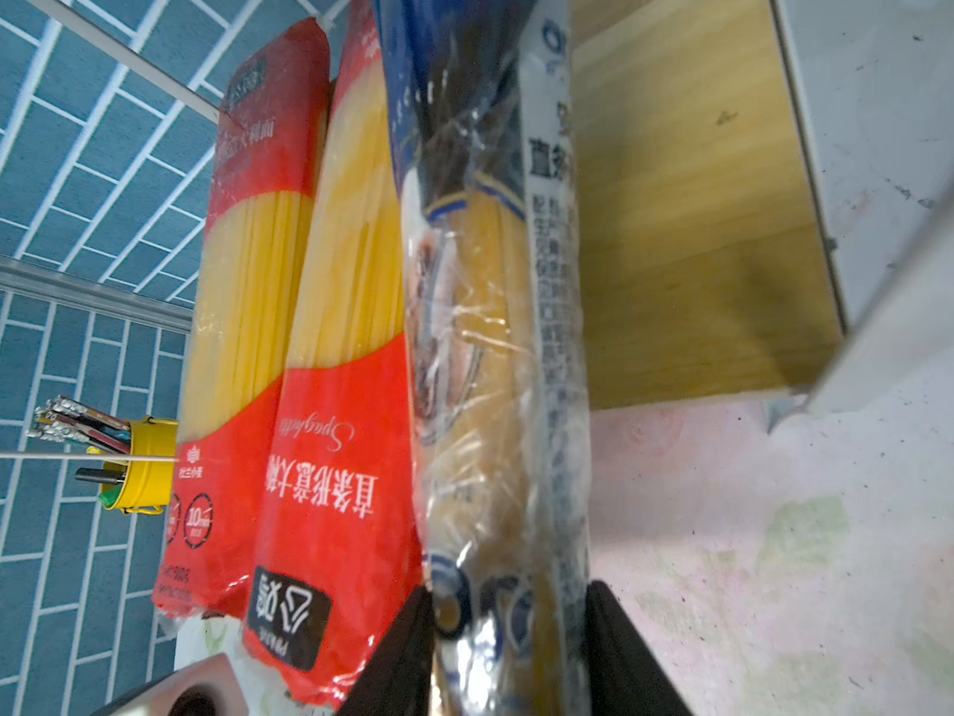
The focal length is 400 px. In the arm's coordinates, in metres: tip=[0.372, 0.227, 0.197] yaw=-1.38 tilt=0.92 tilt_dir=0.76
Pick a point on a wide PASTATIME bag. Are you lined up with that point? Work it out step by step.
Wide PASTATIME bag: pixel (274, 108)
Spot straight below the gripper: (496, 597)
Offset right in the picture ~ -0.133 m
Offset up in the picture ~ 0.201 m
Picture right, in the arm's axes = (cos(yaw), sin(yaw)) = (cos(-1.38), sin(-1.38)) = (0.190, -0.982)
Picture up, in the arm's axes = (-sin(yaw), cos(yaw)) = (0.982, 0.190)
Move = offset right * picture right + offset up * picture up = -0.133 * (0.190, -0.982) + 0.201 * (0.982, 0.190) = (0.172, 0.169) m
Target = tip + move = (0.372, 0.227) + (0.172, 0.169) = (0.544, 0.396) m
Length of the move = sqrt(0.172**2 + 0.169**2) = 0.241 m
Lined up (within 0.02 m)? 0.241 >= 0.02, so no
